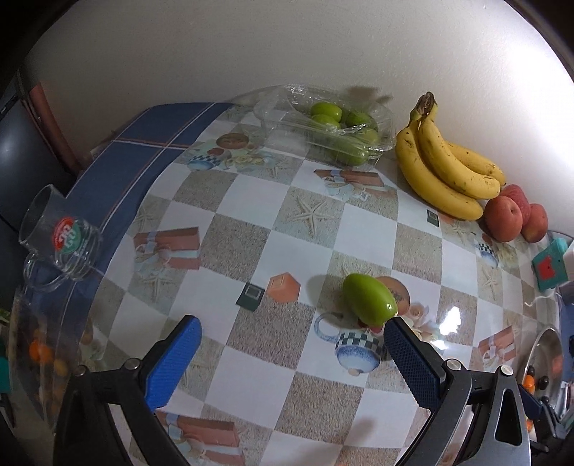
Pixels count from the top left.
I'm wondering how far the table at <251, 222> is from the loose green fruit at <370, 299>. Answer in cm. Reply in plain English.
14.1cm or so.
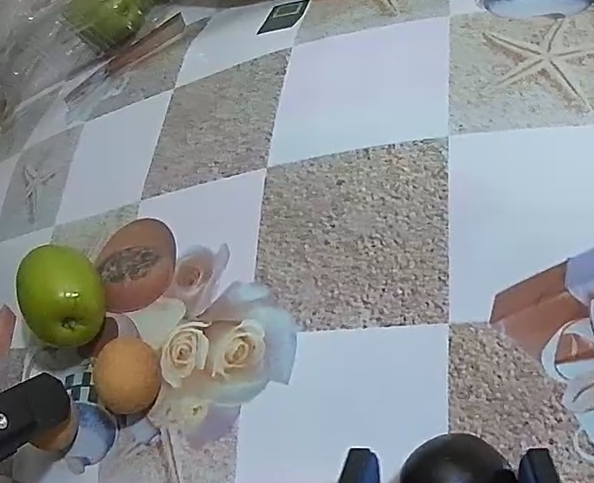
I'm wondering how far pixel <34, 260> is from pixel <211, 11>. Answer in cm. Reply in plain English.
16.5cm or so.
